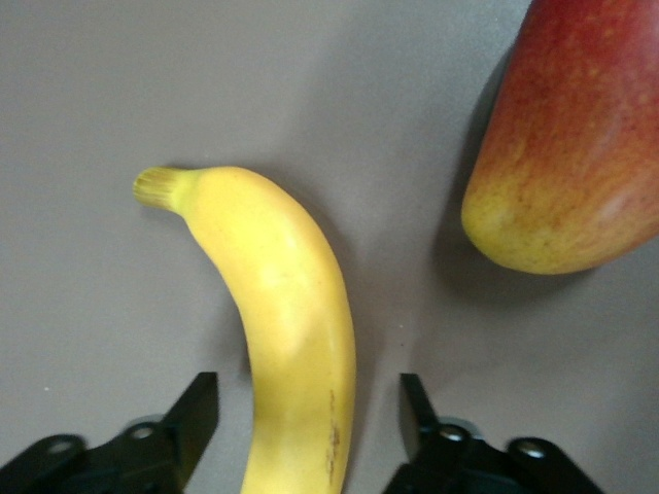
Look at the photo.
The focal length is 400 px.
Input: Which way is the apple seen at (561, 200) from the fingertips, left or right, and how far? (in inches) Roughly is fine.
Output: Roughly 3 inches to the right for the apple seen at (561, 200).
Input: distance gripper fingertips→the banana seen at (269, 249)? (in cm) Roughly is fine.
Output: Roughly 7 centimeters.
